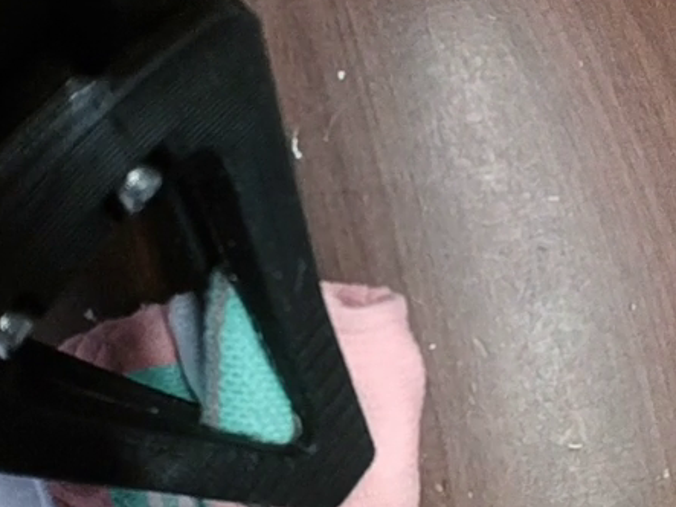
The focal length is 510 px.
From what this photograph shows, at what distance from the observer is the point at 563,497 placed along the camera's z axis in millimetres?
117

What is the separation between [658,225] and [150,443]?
13.5 cm

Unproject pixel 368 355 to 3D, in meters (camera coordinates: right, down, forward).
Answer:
(0.006, 0.019, 0.095)

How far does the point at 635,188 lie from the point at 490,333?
59 millimetres

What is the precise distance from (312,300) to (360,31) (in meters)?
0.089

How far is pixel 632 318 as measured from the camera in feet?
0.402

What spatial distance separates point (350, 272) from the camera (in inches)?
4.93

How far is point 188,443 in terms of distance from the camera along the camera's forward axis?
2.56 inches

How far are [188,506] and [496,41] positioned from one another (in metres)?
0.141

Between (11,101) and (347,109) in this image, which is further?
(347,109)

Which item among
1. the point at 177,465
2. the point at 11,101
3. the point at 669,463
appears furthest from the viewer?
the point at 669,463

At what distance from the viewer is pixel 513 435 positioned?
0.120 m

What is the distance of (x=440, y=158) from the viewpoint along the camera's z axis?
128 millimetres

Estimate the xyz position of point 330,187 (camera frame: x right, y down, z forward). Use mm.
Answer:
(-2, -17, 128)

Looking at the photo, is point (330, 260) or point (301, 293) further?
point (330, 260)

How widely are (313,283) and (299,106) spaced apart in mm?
71

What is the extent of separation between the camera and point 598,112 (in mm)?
129

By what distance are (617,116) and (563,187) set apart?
0.096ft

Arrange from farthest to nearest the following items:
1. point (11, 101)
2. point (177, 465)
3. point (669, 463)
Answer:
1. point (669, 463)
2. point (177, 465)
3. point (11, 101)

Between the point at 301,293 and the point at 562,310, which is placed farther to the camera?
the point at 562,310

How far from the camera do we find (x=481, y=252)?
0.125 m

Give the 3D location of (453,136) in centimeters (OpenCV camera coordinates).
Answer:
(3.0, -3.0, 12.9)

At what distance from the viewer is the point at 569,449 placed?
0.390 feet
